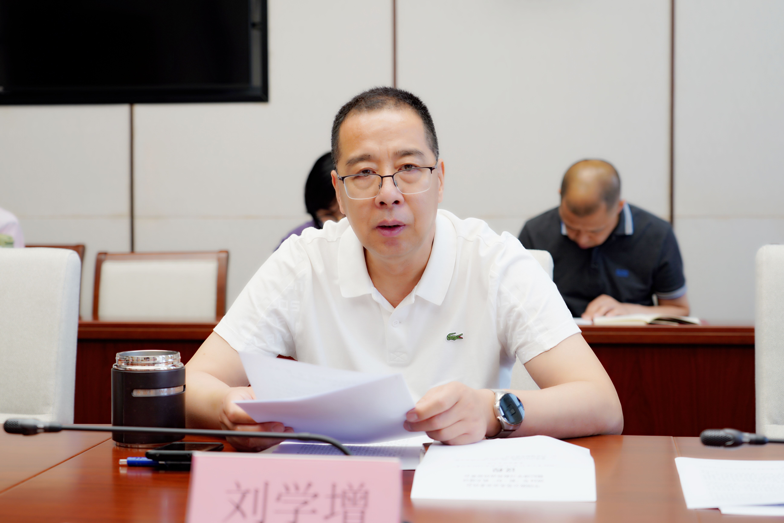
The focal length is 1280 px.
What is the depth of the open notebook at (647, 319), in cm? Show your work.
Edge pixels: (593, 319), (700, 320)
True size ≈ 31.1 cm
Size in pixels = √((700 - 593)² + (320 - 319)²) = 107 px
Distance from the camera = focal length × true size / size in pixels = 1280 × 31.1 / 107 = 372.0 cm
